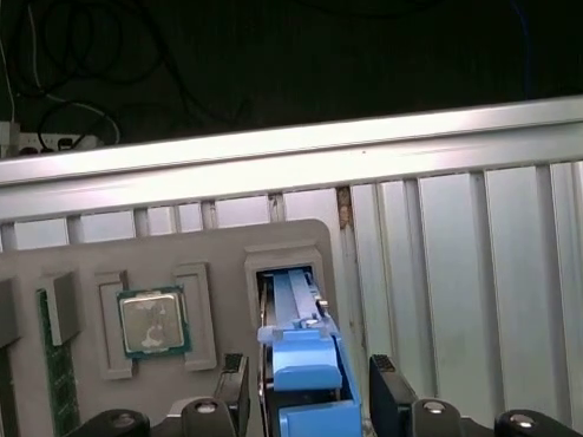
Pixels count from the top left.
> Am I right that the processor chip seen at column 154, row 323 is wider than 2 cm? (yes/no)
yes
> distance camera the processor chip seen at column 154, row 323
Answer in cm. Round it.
roughly 26 cm
